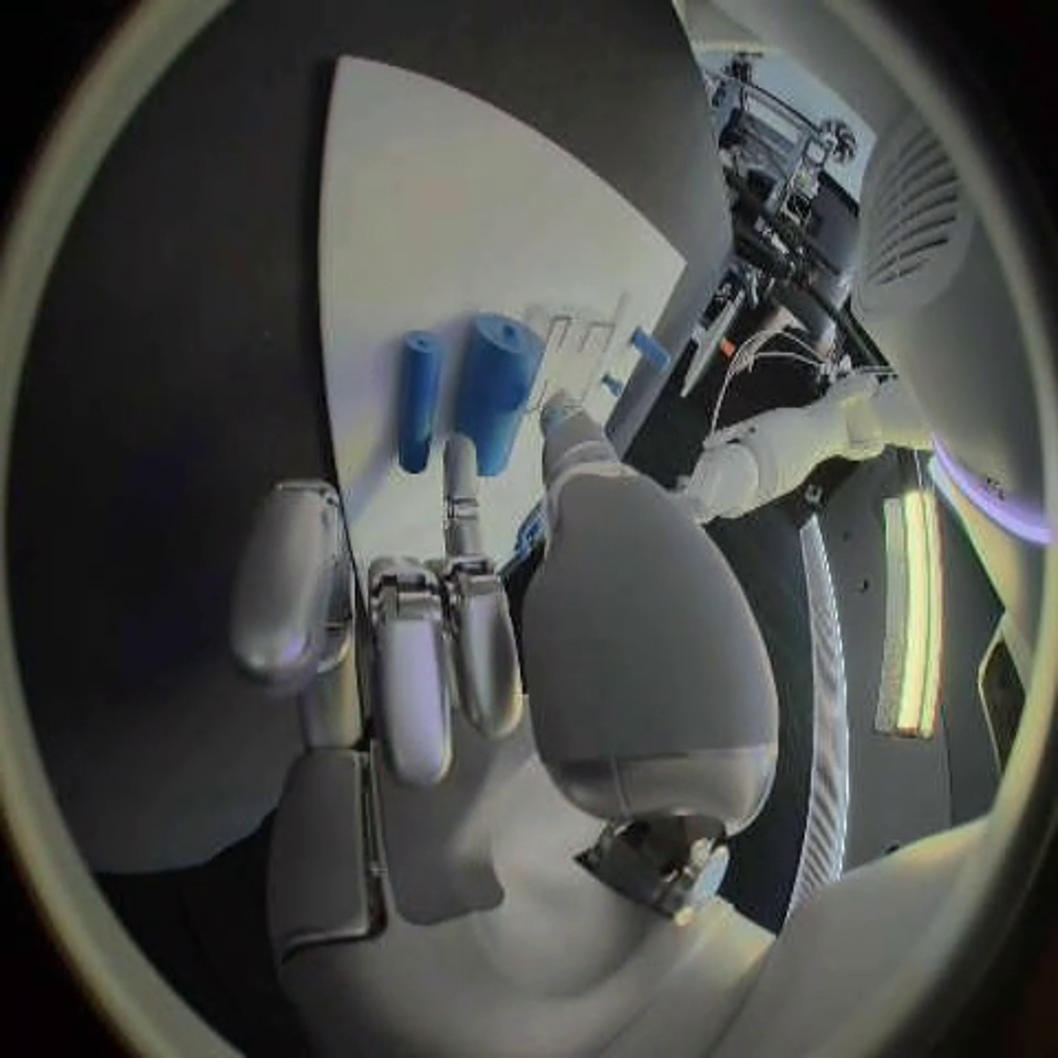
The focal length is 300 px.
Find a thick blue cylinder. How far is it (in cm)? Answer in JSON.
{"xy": [497, 386], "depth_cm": 12.1}
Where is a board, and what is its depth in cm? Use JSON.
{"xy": [419, 223], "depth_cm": 7.4}
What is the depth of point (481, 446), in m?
0.144
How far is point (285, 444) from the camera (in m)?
0.087
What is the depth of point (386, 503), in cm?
14.9
